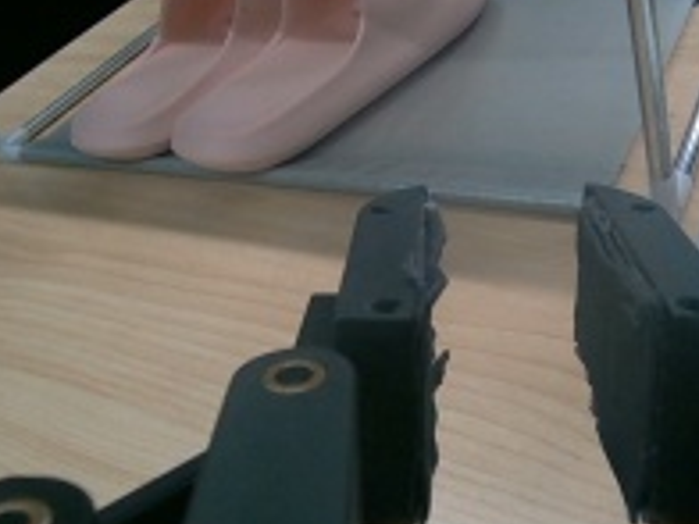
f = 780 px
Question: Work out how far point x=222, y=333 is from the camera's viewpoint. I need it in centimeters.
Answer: 36.3 centimeters

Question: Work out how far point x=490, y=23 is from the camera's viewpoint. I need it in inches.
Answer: 19.1 inches

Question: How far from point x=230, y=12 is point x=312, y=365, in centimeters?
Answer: 51.0 centimeters

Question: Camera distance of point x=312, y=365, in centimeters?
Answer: 7.3 centimeters

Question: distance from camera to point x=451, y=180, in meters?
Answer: 0.378 meters

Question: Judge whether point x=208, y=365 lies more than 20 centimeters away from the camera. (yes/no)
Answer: yes

